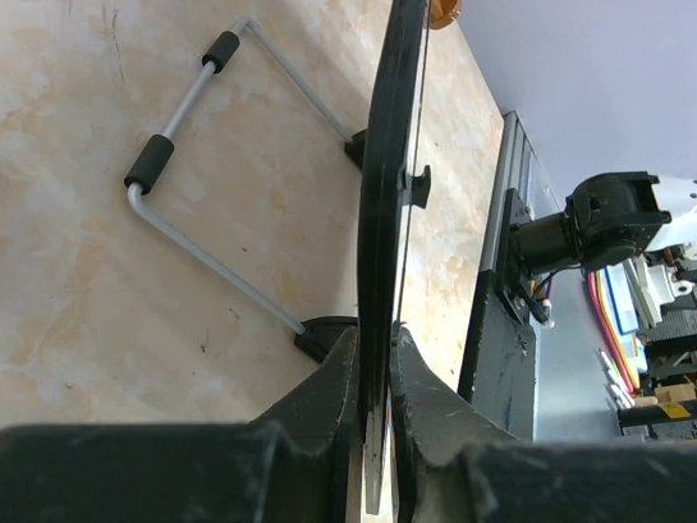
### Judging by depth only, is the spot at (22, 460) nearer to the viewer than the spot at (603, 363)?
yes

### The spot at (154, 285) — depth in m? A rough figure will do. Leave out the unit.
0.20

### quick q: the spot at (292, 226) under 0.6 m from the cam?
yes

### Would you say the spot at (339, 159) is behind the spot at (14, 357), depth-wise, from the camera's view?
yes

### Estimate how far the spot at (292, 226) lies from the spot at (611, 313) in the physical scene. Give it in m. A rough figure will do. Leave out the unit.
0.85

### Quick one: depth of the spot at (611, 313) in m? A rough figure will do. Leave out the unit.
0.92

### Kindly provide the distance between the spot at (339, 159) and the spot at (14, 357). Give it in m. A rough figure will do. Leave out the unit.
0.23

